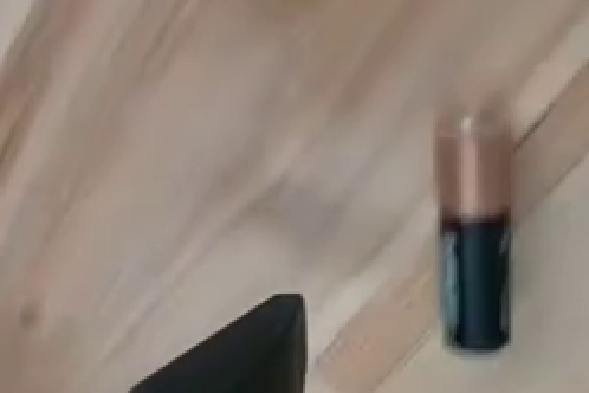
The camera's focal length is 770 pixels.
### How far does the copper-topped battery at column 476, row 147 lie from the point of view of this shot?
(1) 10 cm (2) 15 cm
(2)

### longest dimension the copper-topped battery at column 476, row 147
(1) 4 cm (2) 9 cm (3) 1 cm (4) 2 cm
(4)

